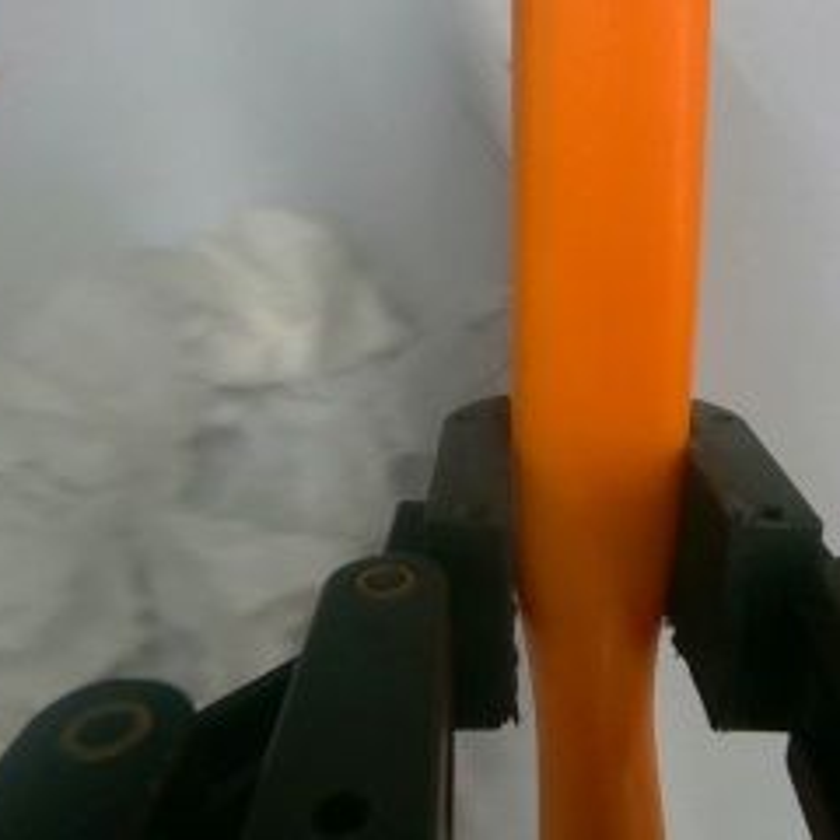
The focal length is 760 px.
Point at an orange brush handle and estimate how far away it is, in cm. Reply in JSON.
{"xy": [610, 54], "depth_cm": 8.0}
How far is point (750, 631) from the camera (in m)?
0.077
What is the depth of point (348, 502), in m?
0.156
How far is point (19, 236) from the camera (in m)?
0.157
